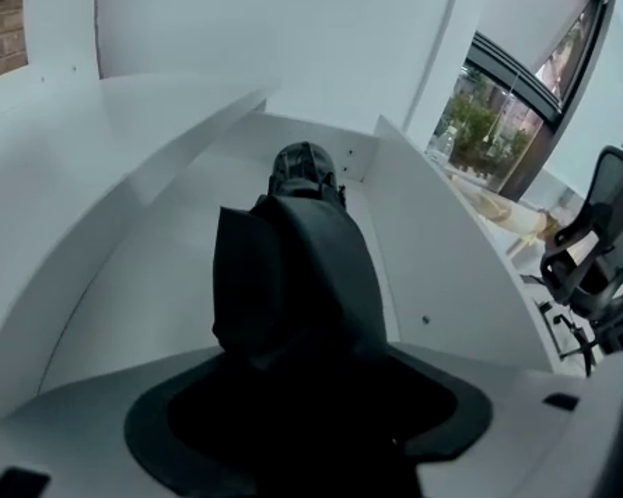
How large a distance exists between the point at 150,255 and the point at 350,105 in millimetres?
642

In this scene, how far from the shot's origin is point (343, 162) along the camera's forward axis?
1.069 ft

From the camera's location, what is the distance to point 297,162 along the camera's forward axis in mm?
132

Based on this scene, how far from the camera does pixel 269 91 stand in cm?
21.3

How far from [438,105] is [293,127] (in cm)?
55.7

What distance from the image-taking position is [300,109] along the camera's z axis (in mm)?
563

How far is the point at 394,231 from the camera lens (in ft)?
0.714

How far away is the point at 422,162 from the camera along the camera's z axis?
0.176 metres

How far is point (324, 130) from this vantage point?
11.47 inches

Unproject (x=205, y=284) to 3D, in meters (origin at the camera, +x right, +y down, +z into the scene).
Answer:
(-0.090, 0.031, 0.167)

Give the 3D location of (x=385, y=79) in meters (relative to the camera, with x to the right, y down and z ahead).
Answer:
(0.217, -0.493, 0.491)

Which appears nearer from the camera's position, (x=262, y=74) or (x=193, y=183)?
(x=193, y=183)

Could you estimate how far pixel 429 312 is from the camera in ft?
0.472

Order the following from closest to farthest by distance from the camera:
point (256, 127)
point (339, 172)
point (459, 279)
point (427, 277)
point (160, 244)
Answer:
point (459, 279)
point (427, 277)
point (160, 244)
point (256, 127)
point (339, 172)

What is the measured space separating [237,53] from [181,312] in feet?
2.177

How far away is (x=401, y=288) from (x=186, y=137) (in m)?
0.197

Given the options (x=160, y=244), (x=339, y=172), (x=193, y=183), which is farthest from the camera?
(x=339, y=172)

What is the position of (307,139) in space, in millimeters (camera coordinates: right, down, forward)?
(-6, -169, 300)

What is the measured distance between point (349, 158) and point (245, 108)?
0.211 m

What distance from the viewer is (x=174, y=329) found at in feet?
0.449

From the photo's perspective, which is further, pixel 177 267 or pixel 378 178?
pixel 378 178

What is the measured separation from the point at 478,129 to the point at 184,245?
1.550 metres

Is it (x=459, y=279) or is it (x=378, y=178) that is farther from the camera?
(x=378, y=178)
